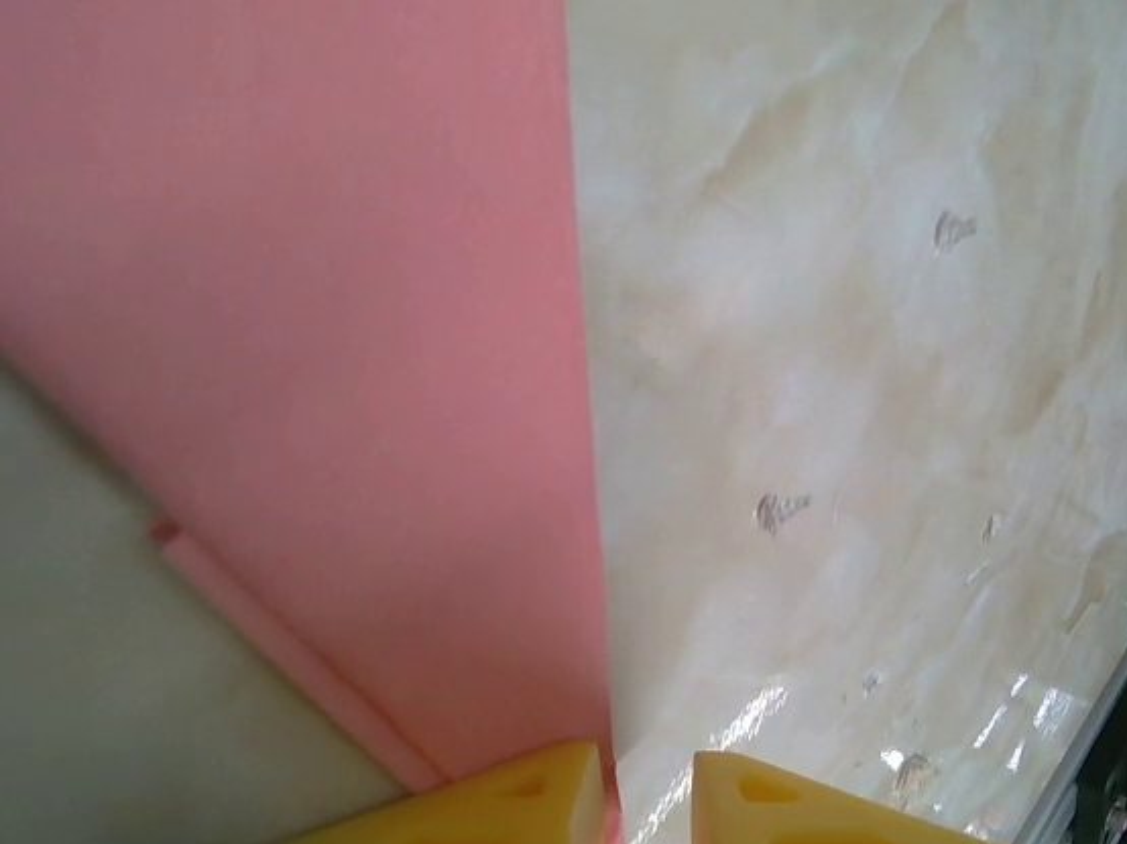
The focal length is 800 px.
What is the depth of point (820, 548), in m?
0.120
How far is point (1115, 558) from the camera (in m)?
0.256
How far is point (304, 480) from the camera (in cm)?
6.1
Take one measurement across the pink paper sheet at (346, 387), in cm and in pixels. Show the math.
True size ≈ 4.1 cm
Edge pixels: (66, 406), (584, 371)
Apparent size = √((584 − 66)² + (406 − 371)²) = 519 px
